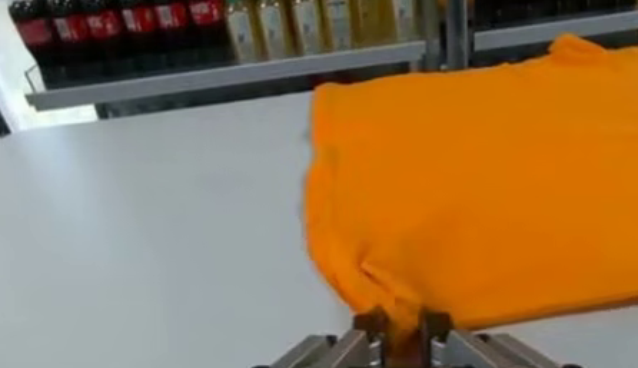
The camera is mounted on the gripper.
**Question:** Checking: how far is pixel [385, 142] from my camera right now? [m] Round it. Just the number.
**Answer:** 0.43

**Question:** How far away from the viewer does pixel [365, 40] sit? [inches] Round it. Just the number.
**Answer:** 43

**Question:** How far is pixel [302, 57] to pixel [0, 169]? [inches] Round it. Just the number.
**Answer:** 27

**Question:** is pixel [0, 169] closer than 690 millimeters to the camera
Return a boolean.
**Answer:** True

